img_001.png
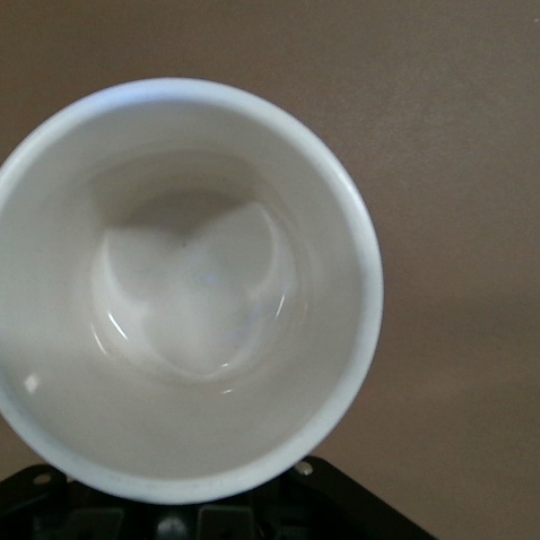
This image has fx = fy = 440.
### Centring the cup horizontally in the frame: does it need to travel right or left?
right

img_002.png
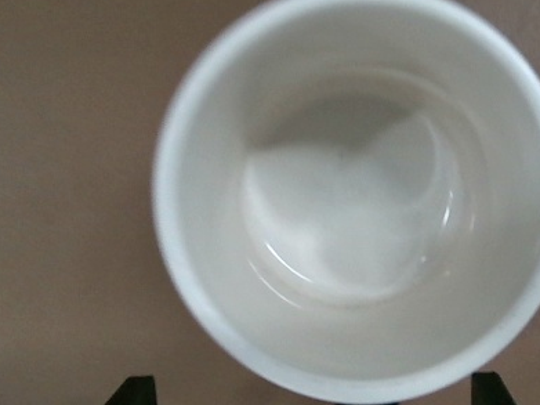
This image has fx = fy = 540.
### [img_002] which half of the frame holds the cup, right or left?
right

